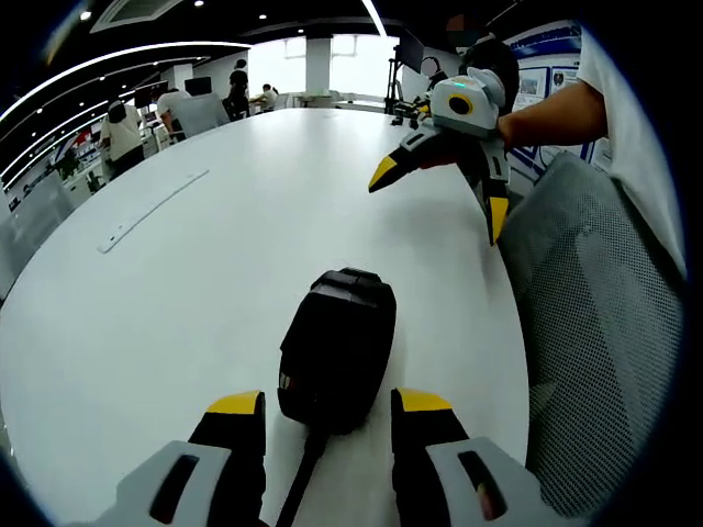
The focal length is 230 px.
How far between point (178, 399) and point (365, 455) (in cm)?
14.0

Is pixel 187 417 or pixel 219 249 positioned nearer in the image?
pixel 187 417

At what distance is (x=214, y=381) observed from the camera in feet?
0.473

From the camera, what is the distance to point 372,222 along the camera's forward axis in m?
0.288

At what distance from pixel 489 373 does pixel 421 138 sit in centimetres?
26.3

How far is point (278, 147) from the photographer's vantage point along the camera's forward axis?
0.530 m

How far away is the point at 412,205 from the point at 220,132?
3.192 ft

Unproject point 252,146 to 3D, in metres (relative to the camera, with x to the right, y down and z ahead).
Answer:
(-0.246, -0.372, 0.551)

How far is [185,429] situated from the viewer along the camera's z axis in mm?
114

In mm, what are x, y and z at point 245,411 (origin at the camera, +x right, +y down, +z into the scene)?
(-38, 54, 78)

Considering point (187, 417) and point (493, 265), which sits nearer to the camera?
point (187, 417)

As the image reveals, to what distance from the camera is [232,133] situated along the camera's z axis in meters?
0.742

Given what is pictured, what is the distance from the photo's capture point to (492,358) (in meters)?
0.163

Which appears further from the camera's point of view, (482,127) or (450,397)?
(482,127)

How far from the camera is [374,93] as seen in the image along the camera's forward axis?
147.03 inches

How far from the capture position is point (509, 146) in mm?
208

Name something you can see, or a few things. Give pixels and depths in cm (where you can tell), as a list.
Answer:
- grey mesh chair (593, 328)
- black tape measure (337, 349): 9.9 cm
